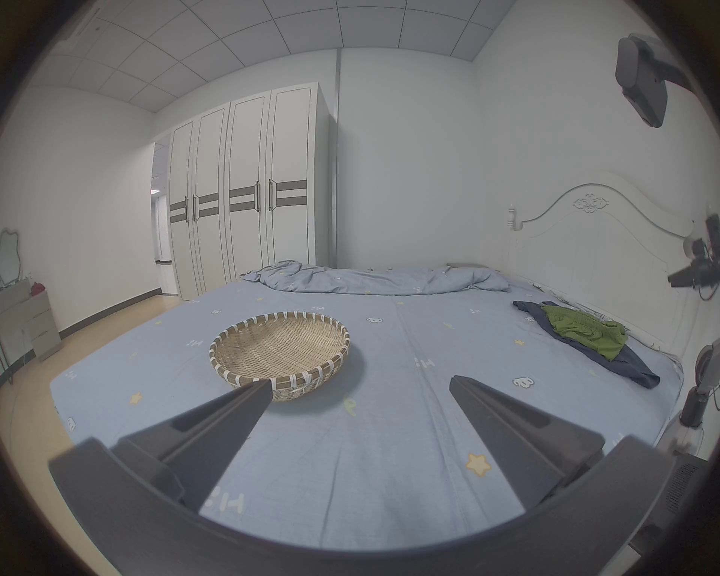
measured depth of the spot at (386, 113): 148 cm
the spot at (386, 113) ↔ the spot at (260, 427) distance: 231 cm
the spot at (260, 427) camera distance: 24 cm
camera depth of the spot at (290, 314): 49 cm
